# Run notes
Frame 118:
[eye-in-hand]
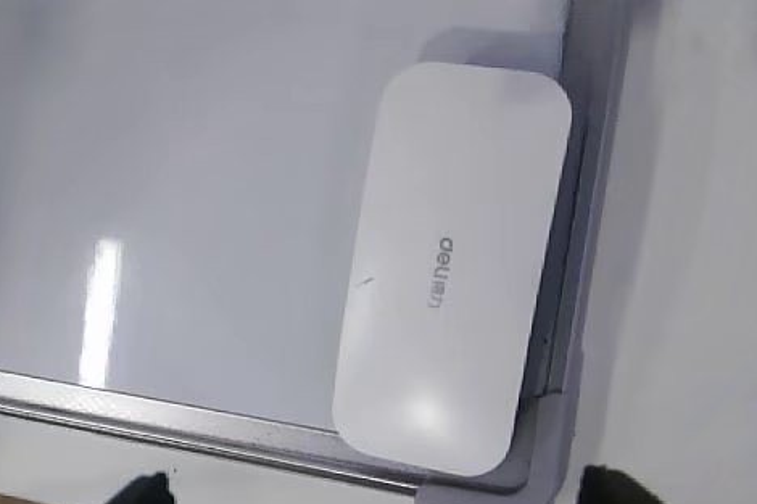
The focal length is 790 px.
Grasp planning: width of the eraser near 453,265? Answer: 6.1 cm
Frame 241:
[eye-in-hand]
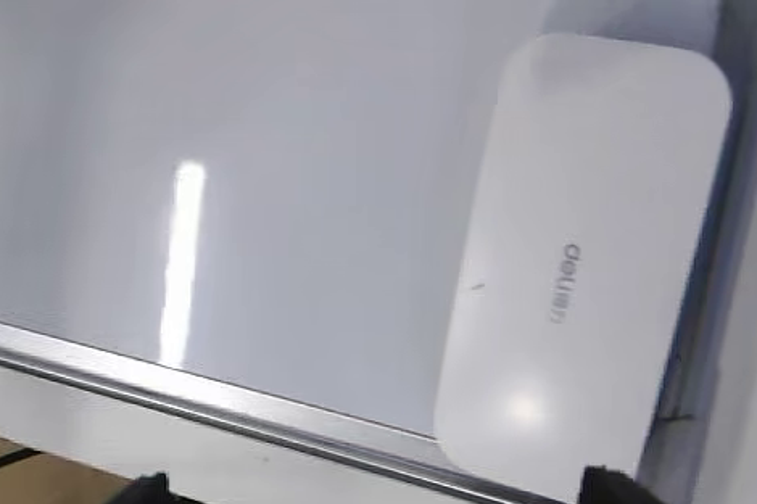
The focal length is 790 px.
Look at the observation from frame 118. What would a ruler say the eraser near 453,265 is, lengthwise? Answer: 13.2 cm
